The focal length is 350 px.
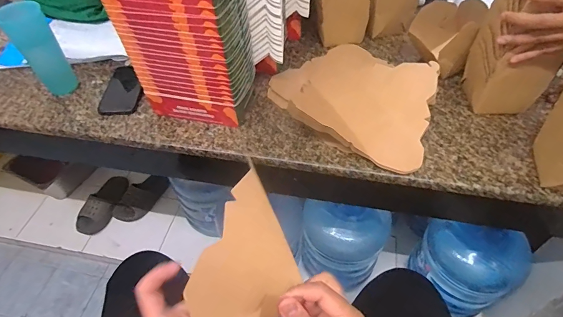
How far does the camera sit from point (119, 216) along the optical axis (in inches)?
55.93

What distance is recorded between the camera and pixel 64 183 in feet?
4.745

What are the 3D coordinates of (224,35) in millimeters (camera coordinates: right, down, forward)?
(-81, -175, 495)

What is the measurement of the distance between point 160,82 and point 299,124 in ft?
0.842

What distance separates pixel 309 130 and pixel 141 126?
317 mm

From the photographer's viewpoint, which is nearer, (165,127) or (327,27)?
(165,127)

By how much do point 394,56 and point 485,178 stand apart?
354mm

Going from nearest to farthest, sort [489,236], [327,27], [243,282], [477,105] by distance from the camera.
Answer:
[243,282] < [477,105] < [327,27] < [489,236]

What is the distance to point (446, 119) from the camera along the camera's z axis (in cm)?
64.4

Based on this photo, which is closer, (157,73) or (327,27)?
(157,73)

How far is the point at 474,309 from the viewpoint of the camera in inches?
42.31

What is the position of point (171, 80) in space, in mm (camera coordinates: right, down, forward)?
(-188, -133, 594)

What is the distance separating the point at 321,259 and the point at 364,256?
13.4 centimetres

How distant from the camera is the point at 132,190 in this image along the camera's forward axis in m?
1.488

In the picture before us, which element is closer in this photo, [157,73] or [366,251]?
[157,73]

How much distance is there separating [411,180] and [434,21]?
35.1 centimetres

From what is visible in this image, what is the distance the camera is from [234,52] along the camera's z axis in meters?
0.539

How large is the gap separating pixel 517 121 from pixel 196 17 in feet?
1.935

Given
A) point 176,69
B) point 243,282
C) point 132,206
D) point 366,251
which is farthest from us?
point 132,206

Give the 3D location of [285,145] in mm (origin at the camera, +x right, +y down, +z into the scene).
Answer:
(7, -24, 617)

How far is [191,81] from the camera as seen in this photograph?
0.573m

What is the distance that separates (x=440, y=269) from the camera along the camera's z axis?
1031mm

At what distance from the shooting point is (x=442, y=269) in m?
1.026
